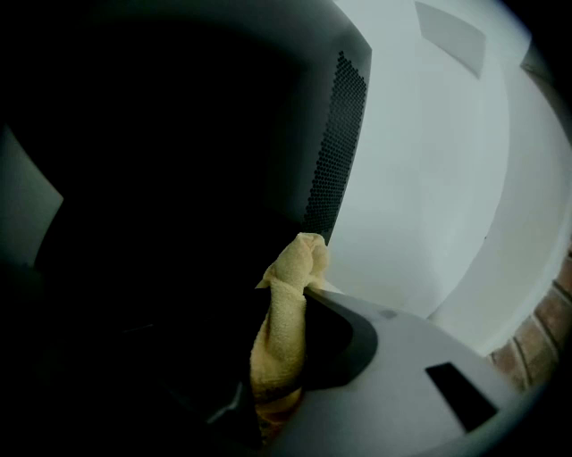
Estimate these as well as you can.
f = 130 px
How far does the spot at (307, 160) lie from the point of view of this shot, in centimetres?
about 10.2 cm

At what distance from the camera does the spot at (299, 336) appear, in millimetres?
about 75 mm

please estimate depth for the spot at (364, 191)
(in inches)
about 14.8 in

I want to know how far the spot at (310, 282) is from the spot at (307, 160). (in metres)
about 0.098 m

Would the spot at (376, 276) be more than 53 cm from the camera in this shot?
no

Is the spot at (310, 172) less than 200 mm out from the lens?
yes

